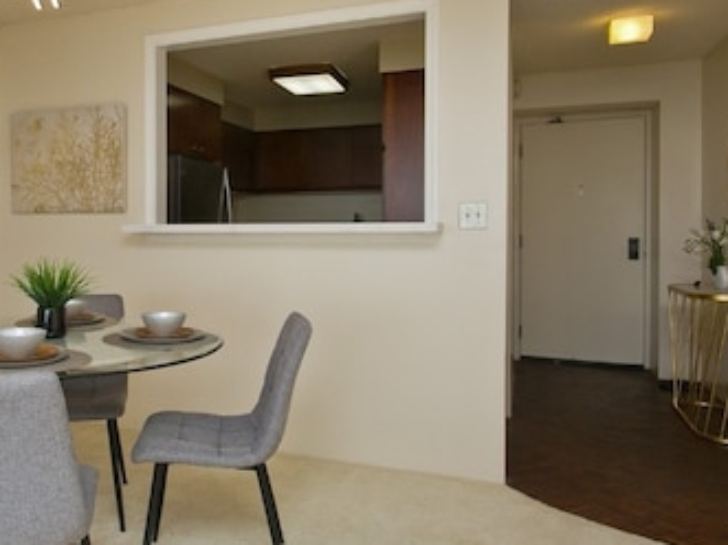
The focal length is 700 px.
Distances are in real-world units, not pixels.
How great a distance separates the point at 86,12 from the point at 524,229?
3913 mm

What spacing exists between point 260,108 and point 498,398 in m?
4.22

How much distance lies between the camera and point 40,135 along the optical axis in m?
3.83

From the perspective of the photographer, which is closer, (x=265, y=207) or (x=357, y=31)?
(x=357, y=31)

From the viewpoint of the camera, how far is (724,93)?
4.94 meters

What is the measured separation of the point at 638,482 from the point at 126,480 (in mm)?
2272

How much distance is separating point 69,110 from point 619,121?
13.9 feet

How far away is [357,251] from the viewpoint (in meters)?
3.45

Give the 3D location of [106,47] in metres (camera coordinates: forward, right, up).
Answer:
(3.73, -1.46, 1.28)

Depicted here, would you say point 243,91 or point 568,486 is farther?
point 243,91

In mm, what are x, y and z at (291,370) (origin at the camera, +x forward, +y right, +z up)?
(2138, -228, -294)

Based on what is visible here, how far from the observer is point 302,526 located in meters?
2.71

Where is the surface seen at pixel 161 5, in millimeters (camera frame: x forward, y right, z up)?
(3635, -1104, 1464)

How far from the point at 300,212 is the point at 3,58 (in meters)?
3.26

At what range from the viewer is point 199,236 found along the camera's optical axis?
365 cm

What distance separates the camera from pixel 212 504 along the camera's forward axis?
2.83 m

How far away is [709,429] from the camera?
14.7 feet

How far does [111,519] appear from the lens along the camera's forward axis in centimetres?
261

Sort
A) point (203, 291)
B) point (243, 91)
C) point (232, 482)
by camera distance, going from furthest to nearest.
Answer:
point (243, 91), point (203, 291), point (232, 482)

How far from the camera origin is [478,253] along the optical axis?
10.9ft

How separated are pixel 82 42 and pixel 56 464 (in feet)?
10.0

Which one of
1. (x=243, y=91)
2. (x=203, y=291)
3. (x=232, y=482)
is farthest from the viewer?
(x=243, y=91)

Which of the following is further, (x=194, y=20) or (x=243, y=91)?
(x=243, y=91)
